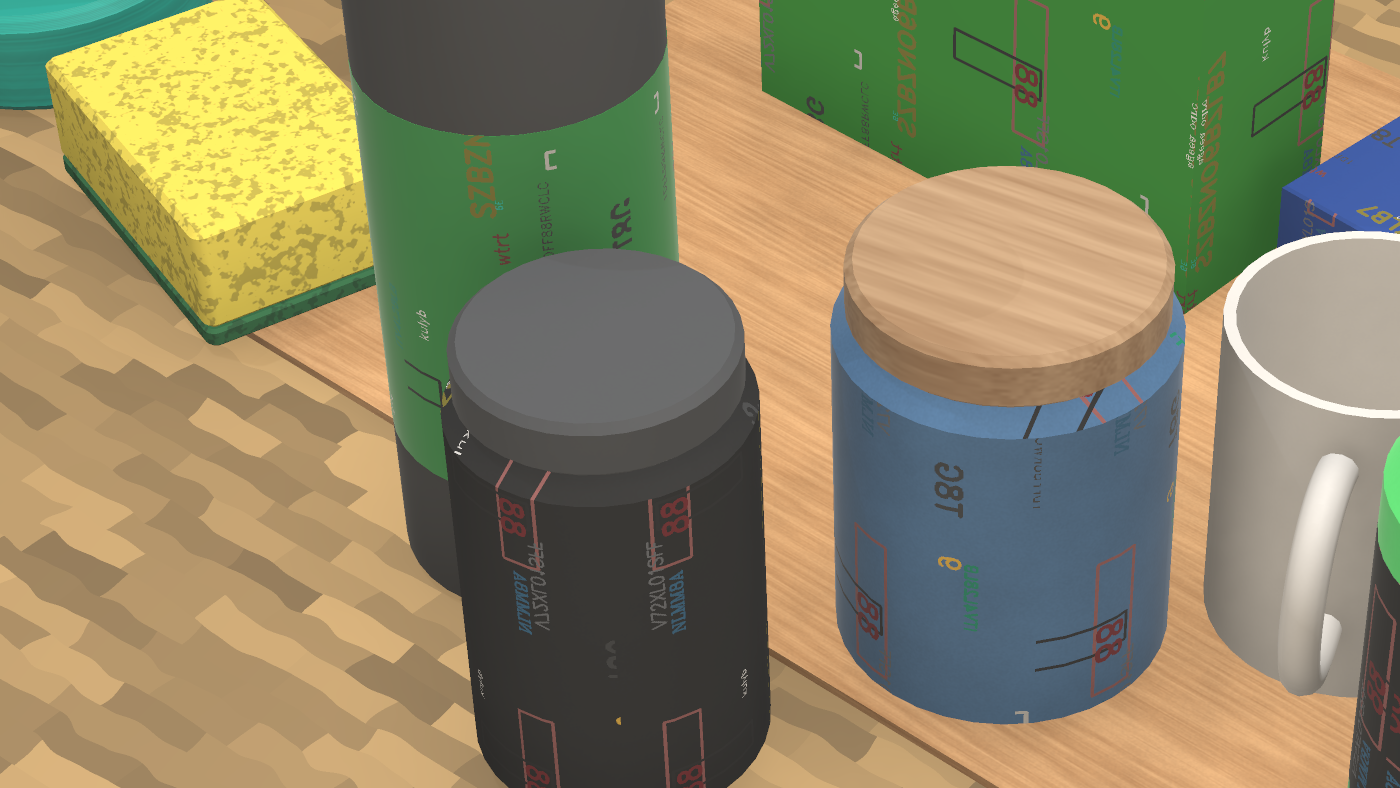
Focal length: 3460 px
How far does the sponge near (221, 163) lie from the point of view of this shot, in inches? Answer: 38.6 inches
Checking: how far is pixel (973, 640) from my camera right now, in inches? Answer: 32.6 inches
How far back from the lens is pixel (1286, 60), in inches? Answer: 37.5 inches
